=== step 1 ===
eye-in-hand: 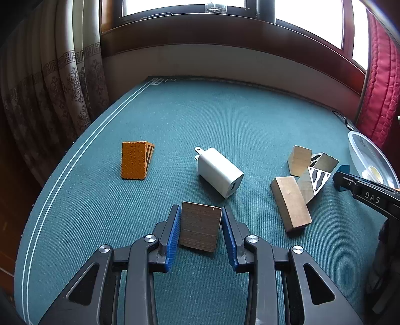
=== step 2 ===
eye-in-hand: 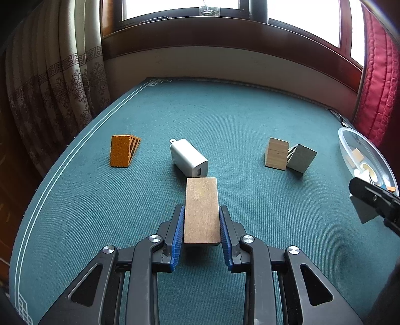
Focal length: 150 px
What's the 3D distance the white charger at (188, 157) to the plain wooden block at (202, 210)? 5.9 cm
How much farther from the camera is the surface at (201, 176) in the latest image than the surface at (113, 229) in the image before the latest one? 4.6 cm
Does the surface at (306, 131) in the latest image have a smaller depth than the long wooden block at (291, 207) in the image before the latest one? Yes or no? no
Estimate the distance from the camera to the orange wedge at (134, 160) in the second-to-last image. 15.7 cm
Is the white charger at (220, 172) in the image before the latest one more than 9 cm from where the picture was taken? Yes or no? yes
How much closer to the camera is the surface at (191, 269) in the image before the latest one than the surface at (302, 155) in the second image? 6.1 cm
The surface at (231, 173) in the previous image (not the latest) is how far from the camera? 13.1 cm
